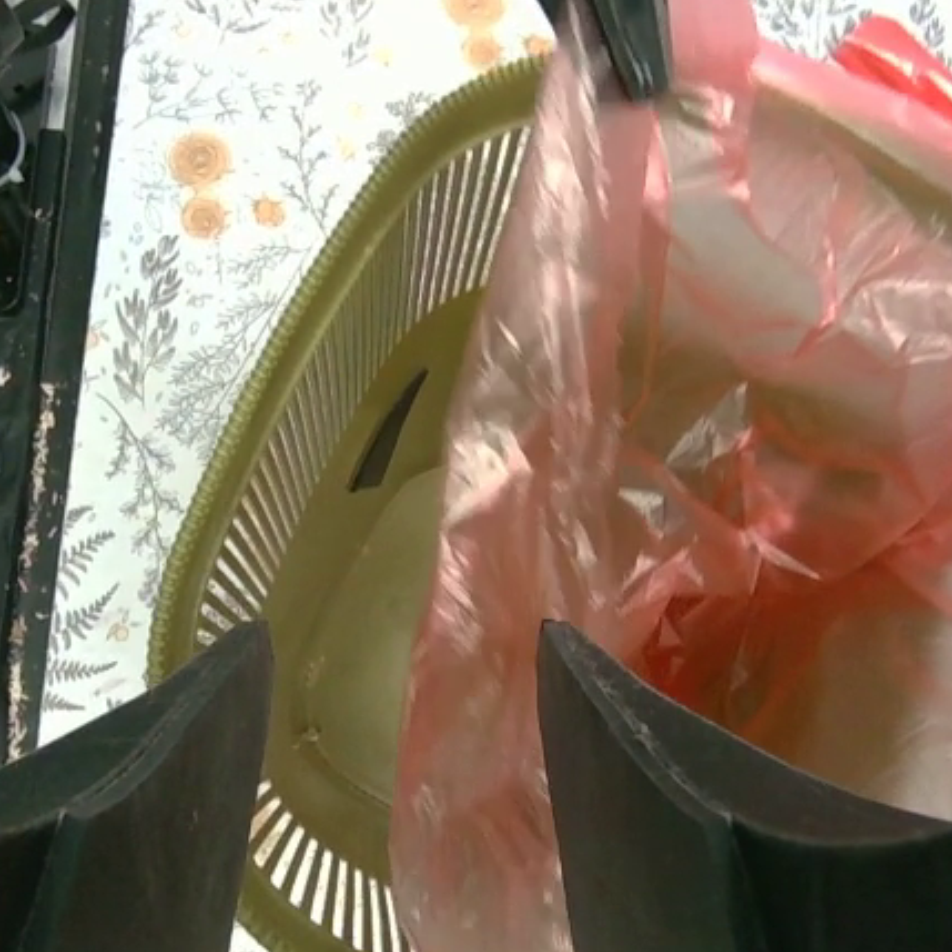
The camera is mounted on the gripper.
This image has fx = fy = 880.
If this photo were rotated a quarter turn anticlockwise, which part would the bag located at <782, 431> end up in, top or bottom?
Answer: top
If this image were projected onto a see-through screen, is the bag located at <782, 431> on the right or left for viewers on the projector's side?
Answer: right
